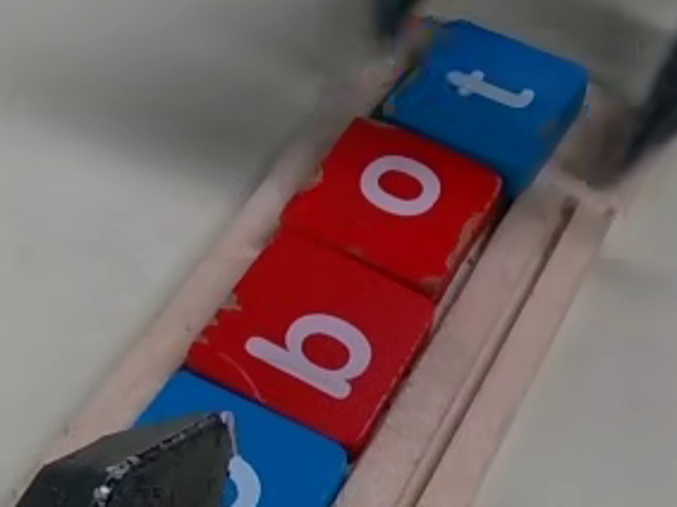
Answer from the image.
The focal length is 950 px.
For a two-finger grasp, how wide is the block at (393,199) in millimeters? Leave out the unit. -> 31
Distance of the block at (393,199) from the lens in millimeters? Leave out the unit. -> 169
